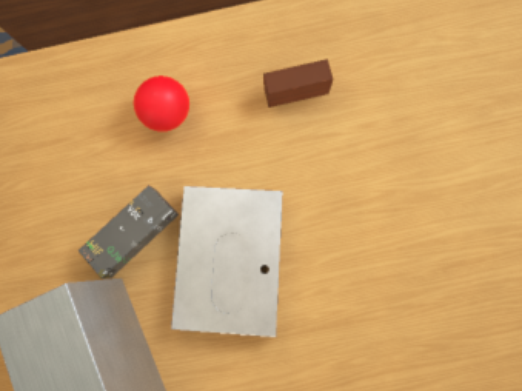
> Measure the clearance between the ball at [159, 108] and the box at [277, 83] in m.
roughly 0.092 m
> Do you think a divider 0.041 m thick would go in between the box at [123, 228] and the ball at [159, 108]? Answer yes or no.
yes
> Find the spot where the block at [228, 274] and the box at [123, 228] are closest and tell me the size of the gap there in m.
roughly 0.009 m
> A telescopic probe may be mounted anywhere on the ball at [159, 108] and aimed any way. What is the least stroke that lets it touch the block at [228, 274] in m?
roughly 0.071 m
